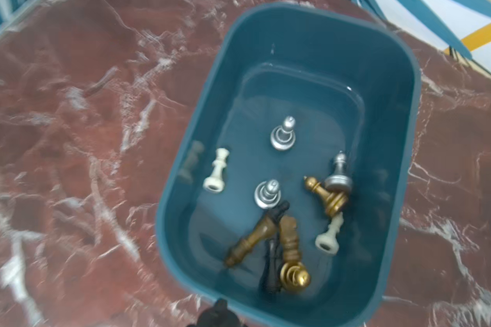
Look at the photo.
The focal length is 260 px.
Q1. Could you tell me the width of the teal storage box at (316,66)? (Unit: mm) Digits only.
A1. 167

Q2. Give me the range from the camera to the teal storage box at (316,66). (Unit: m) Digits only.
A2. 0.278

